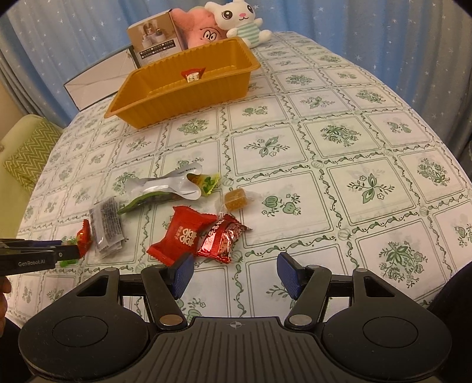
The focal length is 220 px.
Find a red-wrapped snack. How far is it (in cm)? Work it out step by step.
Pixel: (217, 245)
Edges: (208, 231), (232, 246)
Apparent span = sqrt((232 - 208)^2 + (246 - 231)^2) = 28 px
Real span: about 2.6 cm
Distance from the camera = focal length * real span / apparent span = 220 * 2.6 / 28 = 20.4 cm
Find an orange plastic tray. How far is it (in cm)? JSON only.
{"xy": [158, 85], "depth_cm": 44.9}
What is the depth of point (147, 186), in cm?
24.3
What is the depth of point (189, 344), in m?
0.047
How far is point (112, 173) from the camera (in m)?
0.315
